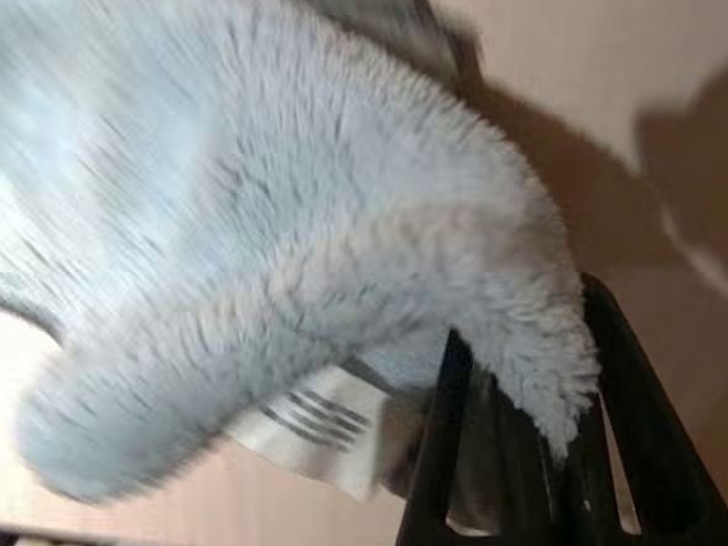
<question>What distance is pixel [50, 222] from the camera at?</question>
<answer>around 0.201 m</answer>
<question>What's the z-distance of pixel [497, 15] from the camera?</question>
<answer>around 0.199 m</answer>
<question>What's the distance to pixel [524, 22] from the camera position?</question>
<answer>around 0.198 m</answer>
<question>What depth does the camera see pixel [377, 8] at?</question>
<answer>around 0.200 m</answer>
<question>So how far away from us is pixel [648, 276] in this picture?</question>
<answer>around 0.210 m</answer>
